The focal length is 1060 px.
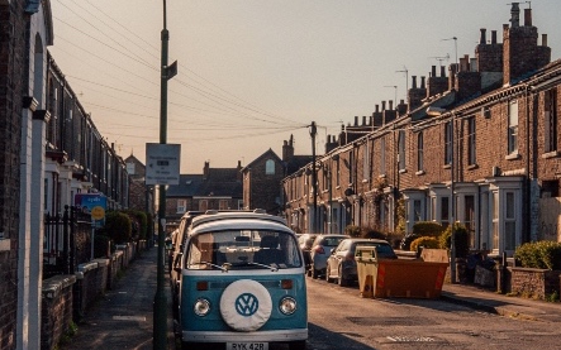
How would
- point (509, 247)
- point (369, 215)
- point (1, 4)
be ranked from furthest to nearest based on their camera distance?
1. point (369, 215)
2. point (509, 247)
3. point (1, 4)

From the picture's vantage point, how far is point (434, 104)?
1852 inches

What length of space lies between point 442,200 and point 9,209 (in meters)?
33.8

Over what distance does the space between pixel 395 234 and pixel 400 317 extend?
953 inches

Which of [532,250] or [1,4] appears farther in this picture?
[532,250]

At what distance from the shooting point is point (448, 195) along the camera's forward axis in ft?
136

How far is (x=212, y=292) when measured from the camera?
1515cm

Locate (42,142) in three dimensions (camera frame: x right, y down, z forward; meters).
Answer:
(-2.64, -0.37, 11.69)

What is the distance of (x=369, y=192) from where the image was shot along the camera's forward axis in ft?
184

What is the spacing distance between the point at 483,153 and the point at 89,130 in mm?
19945

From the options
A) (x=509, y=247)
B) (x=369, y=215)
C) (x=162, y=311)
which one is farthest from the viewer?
(x=369, y=215)

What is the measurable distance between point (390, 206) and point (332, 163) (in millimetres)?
17983

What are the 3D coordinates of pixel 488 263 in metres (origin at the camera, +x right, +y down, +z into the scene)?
(6.41, 2.73, 32.75)

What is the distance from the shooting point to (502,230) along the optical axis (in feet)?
114

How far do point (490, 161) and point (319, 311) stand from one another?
48.9 ft

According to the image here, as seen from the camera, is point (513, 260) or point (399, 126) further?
point (399, 126)

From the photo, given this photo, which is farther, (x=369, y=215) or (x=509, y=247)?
(x=369, y=215)

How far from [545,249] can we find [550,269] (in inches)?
28.5

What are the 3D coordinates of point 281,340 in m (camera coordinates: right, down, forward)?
(0.02, 2.38, 15.23)

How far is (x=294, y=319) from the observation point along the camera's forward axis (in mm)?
15363

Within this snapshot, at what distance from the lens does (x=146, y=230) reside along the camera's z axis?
180ft

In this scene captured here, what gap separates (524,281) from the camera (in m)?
28.4

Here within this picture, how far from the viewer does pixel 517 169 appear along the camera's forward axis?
112 feet
